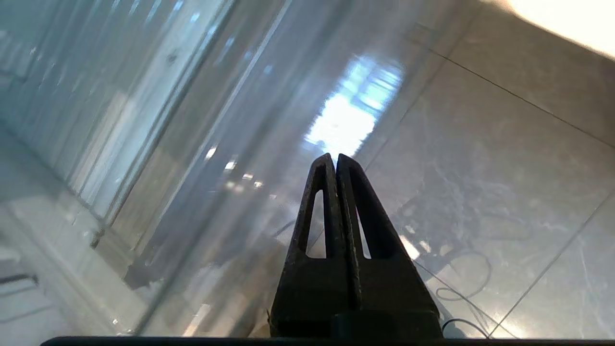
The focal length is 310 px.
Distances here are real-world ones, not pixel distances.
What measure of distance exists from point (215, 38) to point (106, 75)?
131 mm

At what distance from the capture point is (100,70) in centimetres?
35.0

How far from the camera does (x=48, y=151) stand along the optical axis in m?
0.368

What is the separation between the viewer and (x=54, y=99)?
361 mm

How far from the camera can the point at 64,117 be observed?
36.1cm

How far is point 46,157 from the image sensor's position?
0.370 m

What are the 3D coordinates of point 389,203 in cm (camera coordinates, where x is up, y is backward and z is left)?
(-9.7, -103.8, -27.0)

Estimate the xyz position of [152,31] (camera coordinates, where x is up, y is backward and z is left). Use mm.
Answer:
(157, -339, 173)

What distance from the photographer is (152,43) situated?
0.342 meters

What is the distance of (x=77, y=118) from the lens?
1.175ft

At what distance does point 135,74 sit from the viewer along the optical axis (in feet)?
1.140

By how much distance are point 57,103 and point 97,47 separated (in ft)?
0.275

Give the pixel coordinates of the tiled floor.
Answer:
(504, 158)
